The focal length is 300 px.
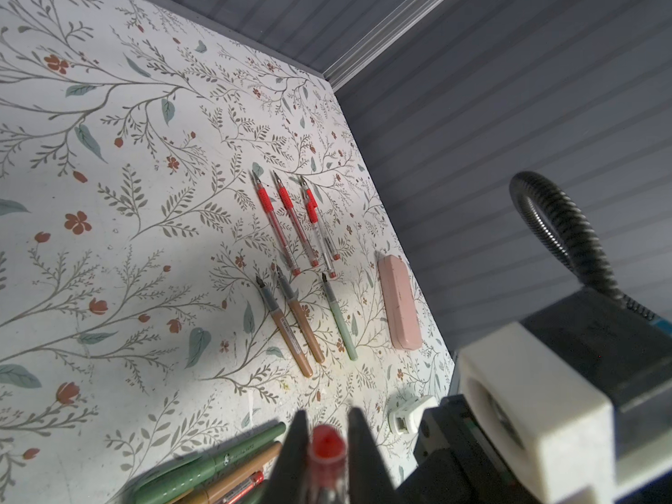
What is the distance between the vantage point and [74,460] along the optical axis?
0.578 ft

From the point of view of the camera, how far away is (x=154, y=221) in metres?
0.266

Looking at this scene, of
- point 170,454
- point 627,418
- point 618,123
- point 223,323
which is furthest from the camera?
point 618,123

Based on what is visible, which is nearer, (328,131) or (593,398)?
(593,398)

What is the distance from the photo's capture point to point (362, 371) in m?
0.442

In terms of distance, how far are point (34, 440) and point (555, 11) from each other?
87.2 cm

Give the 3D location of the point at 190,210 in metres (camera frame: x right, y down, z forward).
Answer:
(-0.145, -0.039, 0.299)

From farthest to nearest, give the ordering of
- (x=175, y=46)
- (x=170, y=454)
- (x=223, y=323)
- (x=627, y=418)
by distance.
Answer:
1. (x=175, y=46)
2. (x=223, y=323)
3. (x=170, y=454)
4. (x=627, y=418)

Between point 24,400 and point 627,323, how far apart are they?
273 millimetres

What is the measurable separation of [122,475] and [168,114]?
301mm

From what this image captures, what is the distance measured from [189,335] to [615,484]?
264mm

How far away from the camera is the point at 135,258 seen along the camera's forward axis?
24.2cm

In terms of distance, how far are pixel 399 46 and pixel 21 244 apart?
0.760m

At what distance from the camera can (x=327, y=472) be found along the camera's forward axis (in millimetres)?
73

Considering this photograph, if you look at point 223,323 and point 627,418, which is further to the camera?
point 223,323

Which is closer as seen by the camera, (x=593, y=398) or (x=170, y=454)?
(x=593, y=398)

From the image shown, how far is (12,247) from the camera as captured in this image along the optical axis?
18.4cm

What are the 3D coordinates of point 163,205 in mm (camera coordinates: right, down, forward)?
(-160, -40, 277)

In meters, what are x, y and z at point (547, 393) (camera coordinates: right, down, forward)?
(0.050, 0.031, 0.074)

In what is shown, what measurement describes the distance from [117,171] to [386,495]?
0.967ft

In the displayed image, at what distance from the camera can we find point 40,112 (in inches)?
8.70

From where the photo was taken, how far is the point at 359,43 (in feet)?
2.338

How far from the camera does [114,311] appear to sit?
0.218 metres
